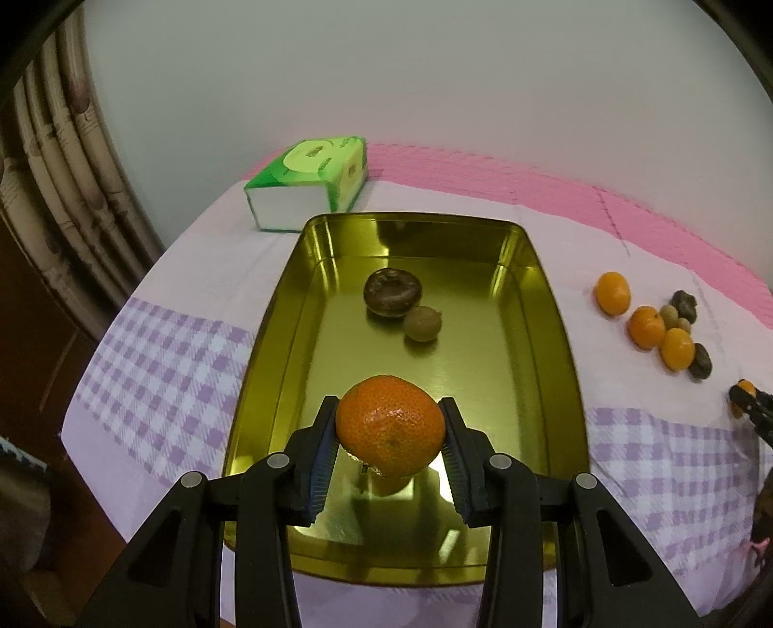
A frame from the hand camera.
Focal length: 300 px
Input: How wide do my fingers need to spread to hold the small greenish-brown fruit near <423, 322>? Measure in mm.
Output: 26 mm
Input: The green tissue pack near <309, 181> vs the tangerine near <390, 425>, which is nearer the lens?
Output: the tangerine
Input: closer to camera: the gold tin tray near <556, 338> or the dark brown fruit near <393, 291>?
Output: the gold tin tray
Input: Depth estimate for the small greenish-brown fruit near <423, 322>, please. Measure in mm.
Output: 196 mm
